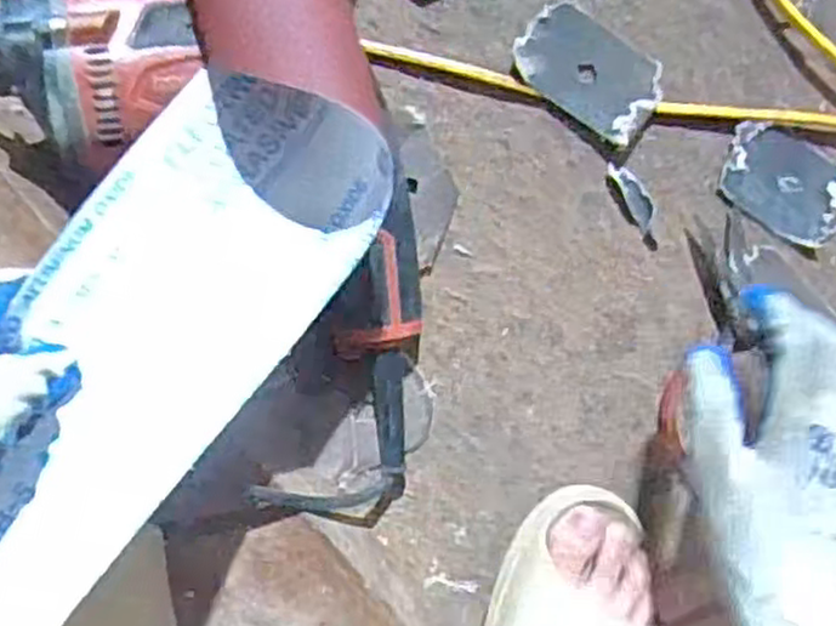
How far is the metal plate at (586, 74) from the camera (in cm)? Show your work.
Endpoints: (526, 26), (651, 116)
Real span ~ 7.9 cm
Apparent span = sqrt((651 - 526)**2 + (116 - 26)**2) = 154 px
Focal length ~ 900 px
Distance = focal length * real span / apparent span = 900 * 7.9 / 154 = 46.2 cm
